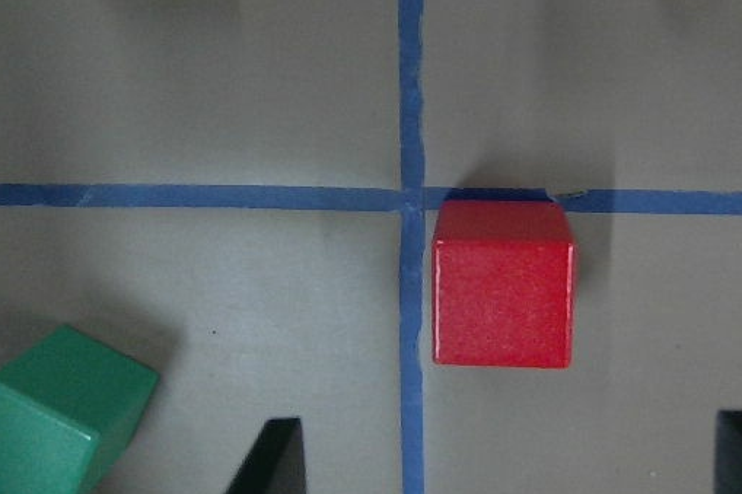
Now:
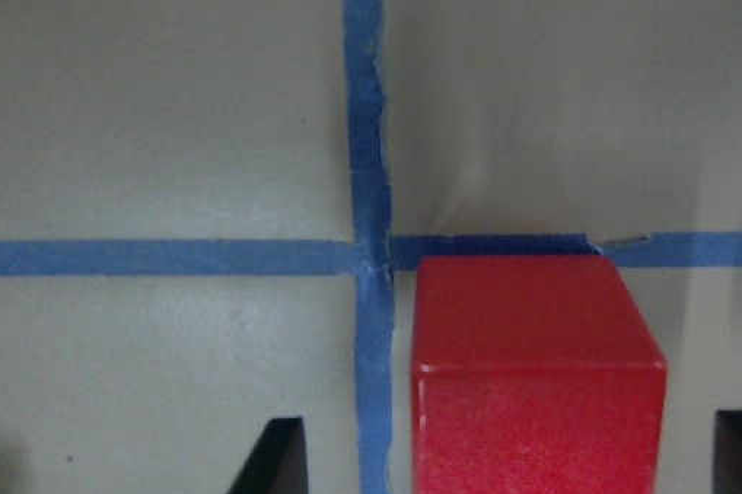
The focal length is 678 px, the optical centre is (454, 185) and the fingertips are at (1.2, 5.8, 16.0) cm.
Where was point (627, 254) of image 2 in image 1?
[572, 203]
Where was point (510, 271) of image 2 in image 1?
[496, 207]
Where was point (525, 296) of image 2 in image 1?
[503, 217]
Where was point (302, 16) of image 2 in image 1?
[375, 52]
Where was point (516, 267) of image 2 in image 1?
[501, 205]
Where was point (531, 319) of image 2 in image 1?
[504, 226]
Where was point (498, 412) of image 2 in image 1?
[482, 269]
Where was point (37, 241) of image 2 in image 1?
[210, 184]
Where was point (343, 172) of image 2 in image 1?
[396, 147]
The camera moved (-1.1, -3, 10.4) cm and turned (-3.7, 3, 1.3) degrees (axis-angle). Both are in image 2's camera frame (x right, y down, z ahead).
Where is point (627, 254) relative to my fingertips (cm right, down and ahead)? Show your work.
In image 1: (572, 203)
Lens distortion: small
Without the rotation = (572, 203) rotated by (3.7, -3, -1.3) degrees = (536, 157)
Disparity in y = 157 - 254 = -97 px
Pixels from centre = 157 - 185 = -28 px
Depth = (focal length * move down - pixels from centre * move ahead) / disparity = (678 * (-3) - (-28) * 10.4) / (-97) = (-2034 - (-291.2)) / (-97) = -1742.8 / (-97) = 18.0 cm
Right of the camera = (x - centre x) * depth / focal length = (627 - 454) * 18.0 / 678 = 4.6 cm
Down from the camera = (y - centre y) * depth / focal length = (254 - 185) * 18.0 / 678 = 1.8 cm
Offset = (right, down, depth) - fingertips = (4.6, 1.8, 18.0) - (1.2, 5.8, 16.0) = (3.4, -4.0, 2.0) cm
If I closed now, would that point be between the fingertips? no
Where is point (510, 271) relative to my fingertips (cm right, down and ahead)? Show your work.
In image 1: (496, 207)
Lens distortion: small
Without the rotation = (496, 207) rotated by (3.7, -3, -1.3) degrees = (460, 163)
Disparity in y = 163 - 271 = -108 px
Pixels from centre = 163 - 185 = -22 px
Depth = (focal length * move down - pixels from centre * move ahead) / disparity = (678 * (-3) - (-22) * 10.4) / (-108) = (-2034 - (-228.8)) / (-108) = -1805.2 / (-108) = 16.7 cm
Right of the camera = (x - centre x) * depth / focal length = (510 - 454) * 16.7 / 678 = 1.4 cm
Down from the camera = (y - centre y) * depth / focal length = (271 - 185) * 16.7 / 678 = 2.1 cm
Offset = (right, down, depth) - fingertips = (1.4, 2.1, 16.7) - (1.2, 5.8, 16.0) = (0.2, -3.7, 0.7) cm
If I closed now, would that point be between the fingertips? no
